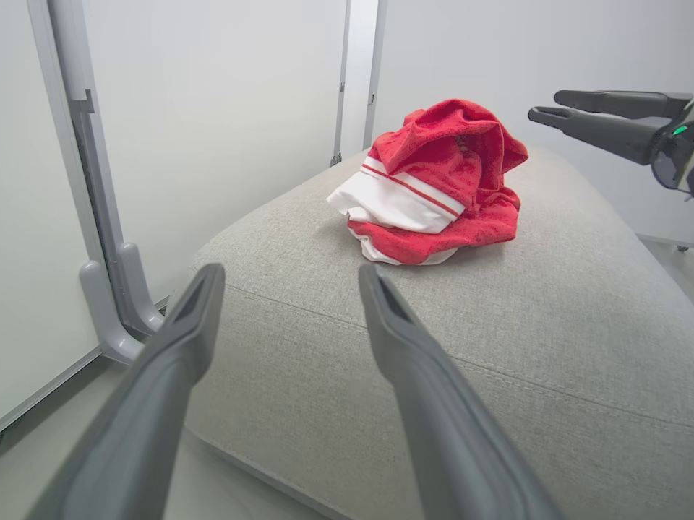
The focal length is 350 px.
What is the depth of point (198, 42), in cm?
68.1
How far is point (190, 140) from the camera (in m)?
0.725
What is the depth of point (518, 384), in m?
0.254
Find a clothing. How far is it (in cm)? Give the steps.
Position in the image: (439, 180)
Edge pixels: (360, 243), (516, 140)
Apparent size = sqrt((516 - 360)^2 + (243 - 140)^2) = 187 px
True size: about 18.3 cm
Depth = focal length * true size / apparent size = 350 * 18.3 / 187 = 34.3 cm
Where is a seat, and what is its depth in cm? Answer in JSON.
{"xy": [527, 326], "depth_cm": 27.9}
